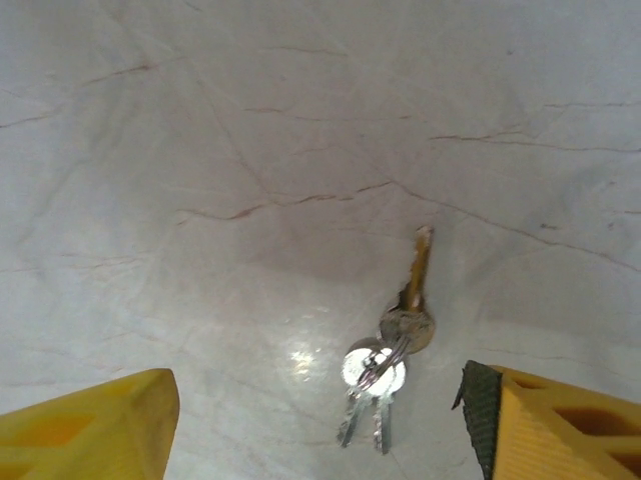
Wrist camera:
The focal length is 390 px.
how far away is the spot at x=582, y=340 from the camera in this shot
A) 10.7 cm
B) 17.5 cm
-> A
Estimate the real-world distance between the spot at x=582, y=340 and the spot at x=460, y=173.
A) 3.1 cm
B) 5.7 cm
C) 19.6 cm
D) 10.6 cm
-> B
What depth would a depth sensor at the camera report for the spot at x=460, y=173?
A) 4.8 cm
B) 10.5 cm
C) 50.1 cm
D) 23.0 cm
-> B
Between the spot at x=392, y=30 and the spot at x=527, y=117, how far is it?
A) 4.1 cm
B) 1.1 cm
C) 2.1 cm
D) 8.0 cm
-> A
how far away is the spot at x=227, y=51 from the camera in this shot
A) 11.3 cm
B) 17.2 cm
C) 7.4 cm
D) 4.9 cm
-> A
Could you work out the distance between the spot at x=59, y=249 and the spot at x=227, y=51?
A) 9.5 cm
B) 6.4 cm
-> A
Is the spot at x=72, y=215 nearer to the camera than the spot at x=392, y=30, or the other way round?
A) the spot at x=392, y=30
B) the spot at x=72, y=215
-> A
From where the camera is, is the spot at x=527, y=117 the more distant one compared to the spot at x=59, y=249?
A) No
B) Yes
-> A
